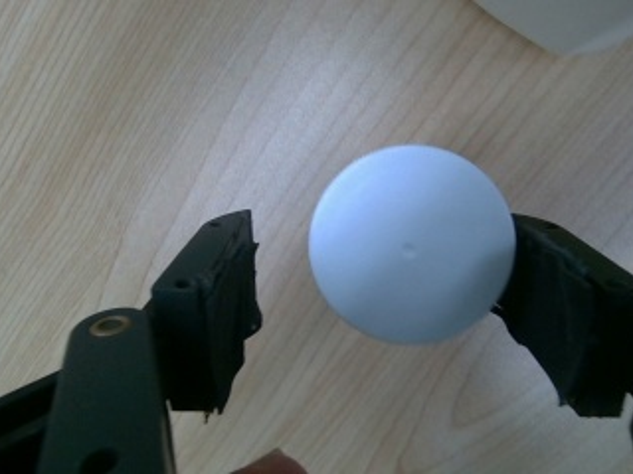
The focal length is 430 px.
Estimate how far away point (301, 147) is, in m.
0.138
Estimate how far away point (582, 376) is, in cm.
7.2
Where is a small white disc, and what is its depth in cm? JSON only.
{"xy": [412, 237], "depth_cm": 8.4}
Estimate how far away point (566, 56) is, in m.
0.121
